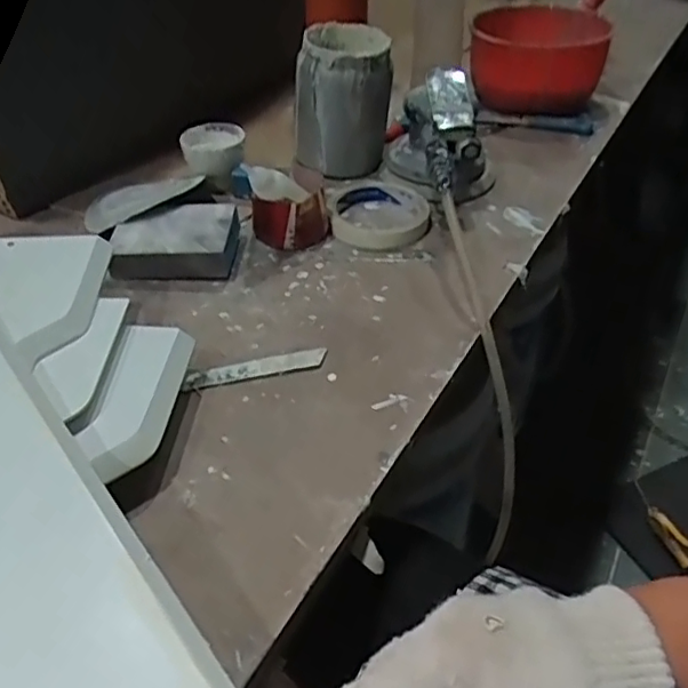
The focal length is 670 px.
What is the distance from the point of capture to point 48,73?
101.5 cm

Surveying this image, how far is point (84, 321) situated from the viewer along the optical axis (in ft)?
1.40

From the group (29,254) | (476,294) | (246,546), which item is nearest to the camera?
(246,546)

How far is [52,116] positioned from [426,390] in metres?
0.89

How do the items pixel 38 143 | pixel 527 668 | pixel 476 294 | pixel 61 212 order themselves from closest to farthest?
pixel 527 668
pixel 476 294
pixel 61 212
pixel 38 143

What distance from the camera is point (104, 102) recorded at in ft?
3.28

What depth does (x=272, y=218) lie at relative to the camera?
57.1 cm

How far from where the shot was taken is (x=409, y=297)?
1.771 feet

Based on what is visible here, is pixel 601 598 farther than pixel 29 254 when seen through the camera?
No

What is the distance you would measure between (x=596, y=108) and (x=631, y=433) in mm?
944

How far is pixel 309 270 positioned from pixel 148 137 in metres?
0.57

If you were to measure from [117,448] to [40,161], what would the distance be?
94.2cm

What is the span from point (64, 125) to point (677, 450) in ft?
4.71

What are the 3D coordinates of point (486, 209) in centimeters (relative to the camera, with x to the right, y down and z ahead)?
(13.8, -13.0, 64.7)

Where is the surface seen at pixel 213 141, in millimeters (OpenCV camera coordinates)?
(-131, -203, 666)

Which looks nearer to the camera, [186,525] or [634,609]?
[634,609]

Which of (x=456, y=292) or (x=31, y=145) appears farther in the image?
(x=31, y=145)

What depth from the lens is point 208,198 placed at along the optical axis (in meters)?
0.64

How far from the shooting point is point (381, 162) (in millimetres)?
702

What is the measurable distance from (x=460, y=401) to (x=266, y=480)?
1.006 feet

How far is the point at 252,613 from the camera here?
0.34 metres

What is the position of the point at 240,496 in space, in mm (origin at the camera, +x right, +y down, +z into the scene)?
(-61, 89, 390)

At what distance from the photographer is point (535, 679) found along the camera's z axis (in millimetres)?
248
